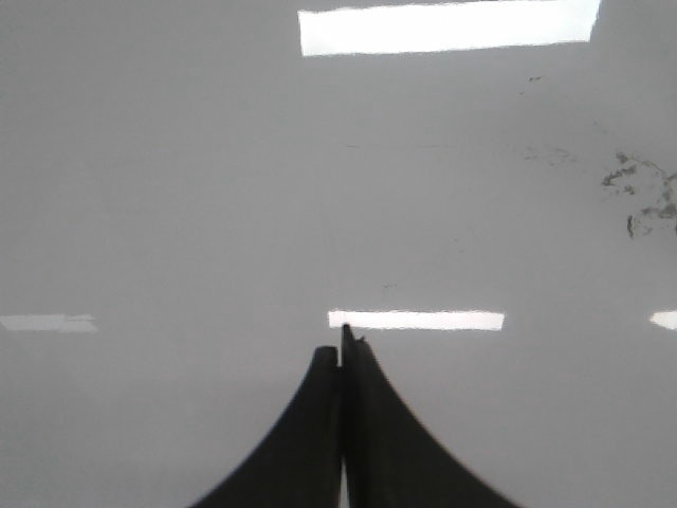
Input: Is a smudged whiteboard in the frame?
Output: yes
Input: The spot at pixel (x=346, y=254) is how far from the spot at pixel (x=278, y=483), in cm?
Output: 27.5
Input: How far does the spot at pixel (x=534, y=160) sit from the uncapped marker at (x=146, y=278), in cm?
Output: not in the image
